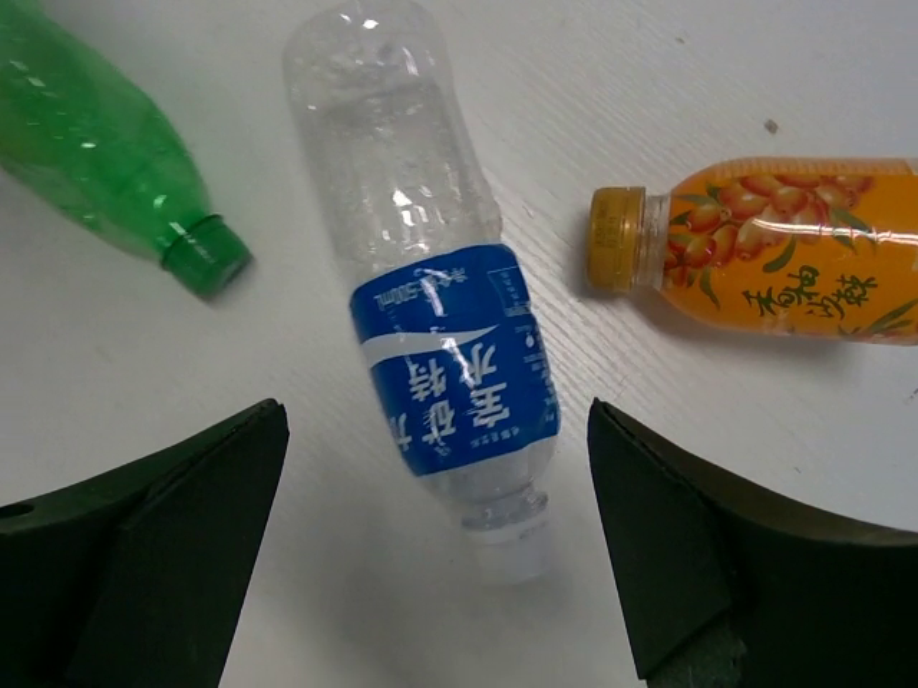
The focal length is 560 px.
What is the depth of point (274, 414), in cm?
14.3
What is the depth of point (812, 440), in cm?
23.5
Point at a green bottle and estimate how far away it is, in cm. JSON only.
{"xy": [88, 142], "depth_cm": 20.5}
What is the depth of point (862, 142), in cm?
24.2
